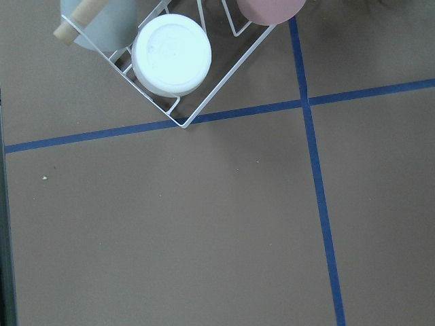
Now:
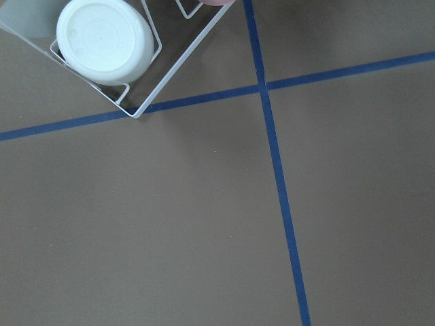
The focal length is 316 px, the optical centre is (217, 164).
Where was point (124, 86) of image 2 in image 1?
[175, 98]
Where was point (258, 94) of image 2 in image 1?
[301, 108]
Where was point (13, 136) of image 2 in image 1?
[70, 140]
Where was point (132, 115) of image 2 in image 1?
[181, 125]
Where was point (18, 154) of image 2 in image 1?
[73, 157]
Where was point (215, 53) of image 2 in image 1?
[261, 70]
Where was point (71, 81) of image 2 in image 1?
[126, 91]
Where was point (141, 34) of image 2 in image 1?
[209, 51]
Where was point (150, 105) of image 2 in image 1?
[197, 116]
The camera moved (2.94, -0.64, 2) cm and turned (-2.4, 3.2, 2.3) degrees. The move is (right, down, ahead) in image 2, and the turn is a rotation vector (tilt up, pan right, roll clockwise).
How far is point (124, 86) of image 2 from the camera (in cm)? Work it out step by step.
Match in image 1: (175, 98)
Lens distortion: small
Corrected for the turn = (175, 98) rotated by (2.4, -3.2, -2.3) degrees = (153, 86)
Shift in x = 153 - 124 = 29 px
Pixels from centre = 153 - 217 = -64 px
Depth = (focal length × move right - pixels from centre × move ahead) / shift = (316 × 2.94 - (-64) × 2) / 29 = (929.04 - (-128)) / 29 = 1057.04 / 29 = 36.4 cm
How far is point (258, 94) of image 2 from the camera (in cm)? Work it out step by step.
Match in image 1: (301, 108)
Lens distortion: small
Corrected for the turn = (301, 108) rotated by (2.4, -3.2, -2.3) degrees = (280, 92)
Shift in x = 280 - 258 = 22 px
Pixels from centre = 280 - 217 = 63 px
Depth = (focal length × move right - pixels from centre × move ahead) / shift = (316 × 2.94 - 63 × 2) / 22 = (929.04 - 126) / 22 = 803.04 / 22 = 36.5 cm
